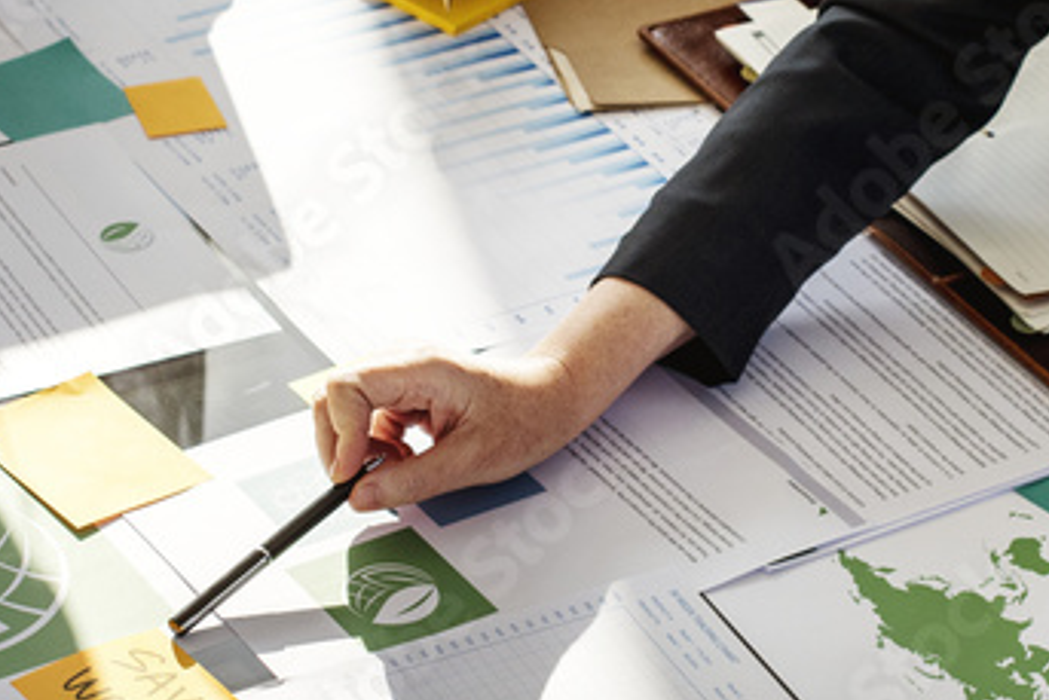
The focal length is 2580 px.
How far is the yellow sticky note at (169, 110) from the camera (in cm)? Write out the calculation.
Edge pixels: (125, 88), (225, 126)
Actual size ≈ 7.7 cm
Size in the image = √((225 − 125)² + (126 − 88)²) = 107 px
Depth = focal length × actual size / size in the image = 2580 × 7.7 / 107 = 185.7 cm
